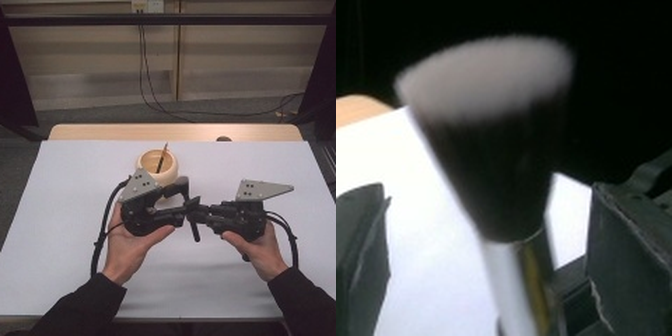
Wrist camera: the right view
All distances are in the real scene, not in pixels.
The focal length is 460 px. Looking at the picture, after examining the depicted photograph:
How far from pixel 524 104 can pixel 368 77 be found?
1476mm

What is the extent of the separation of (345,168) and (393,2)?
0.973 meters

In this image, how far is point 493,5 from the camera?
1107 millimetres

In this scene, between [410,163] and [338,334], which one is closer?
[338,334]

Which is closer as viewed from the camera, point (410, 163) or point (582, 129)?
point (410, 163)

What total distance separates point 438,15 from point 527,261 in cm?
120.8

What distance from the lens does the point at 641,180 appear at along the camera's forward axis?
0.162m

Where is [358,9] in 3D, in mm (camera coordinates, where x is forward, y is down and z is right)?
(1353, -476, -440)

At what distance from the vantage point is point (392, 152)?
19.10 inches

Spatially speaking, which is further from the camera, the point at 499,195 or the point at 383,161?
the point at 383,161

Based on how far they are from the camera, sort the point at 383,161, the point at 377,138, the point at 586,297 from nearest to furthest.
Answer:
1. the point at 586,297
2. the point at 383,161
3. the point at 377,138

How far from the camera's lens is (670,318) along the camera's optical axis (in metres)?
0.075

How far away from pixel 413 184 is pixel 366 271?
1.209 feet

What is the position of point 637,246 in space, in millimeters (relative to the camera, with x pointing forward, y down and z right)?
(85, 14, 23)

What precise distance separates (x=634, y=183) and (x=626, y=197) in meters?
0.065

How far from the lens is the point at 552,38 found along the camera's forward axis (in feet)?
3.473

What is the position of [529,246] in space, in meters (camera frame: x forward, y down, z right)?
(0.081, 0.014, 0.004)

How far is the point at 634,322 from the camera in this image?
95mm

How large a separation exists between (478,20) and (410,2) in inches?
9.15

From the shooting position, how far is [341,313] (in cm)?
6.5

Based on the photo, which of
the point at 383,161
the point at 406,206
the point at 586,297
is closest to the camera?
the point at 586,297

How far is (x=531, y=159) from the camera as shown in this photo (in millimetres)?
72

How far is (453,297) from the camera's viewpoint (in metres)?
0.326
